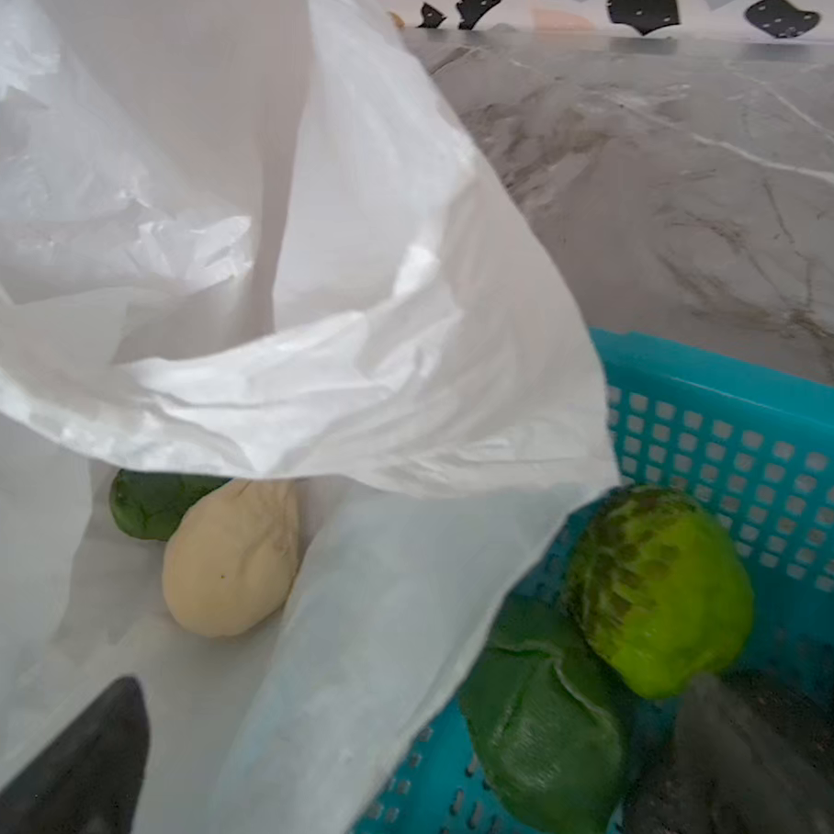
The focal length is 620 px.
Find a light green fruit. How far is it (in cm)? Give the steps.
Pixel: (657, 595)
Edge pixels: (586, 636), (730, 540)
Size in pixels = √((730 − 586)² + (636 − 540)²) = 173 px
True size ≈ 6.6 cm
Depth = focal length × true size / size in pixels = 620 × 6.6 / 173 = 23.7 cm
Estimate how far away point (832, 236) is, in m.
0.360
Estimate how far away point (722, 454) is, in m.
0.243
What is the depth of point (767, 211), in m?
0.381
